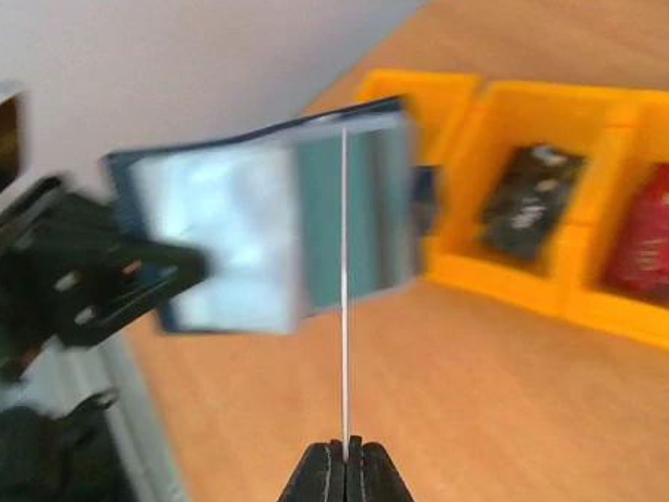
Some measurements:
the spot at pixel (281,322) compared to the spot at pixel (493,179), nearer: the spot at pixel (281,322)
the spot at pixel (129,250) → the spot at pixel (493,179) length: 0.374 m
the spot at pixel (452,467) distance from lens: 0.448 m
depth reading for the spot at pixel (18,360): 0.268 m
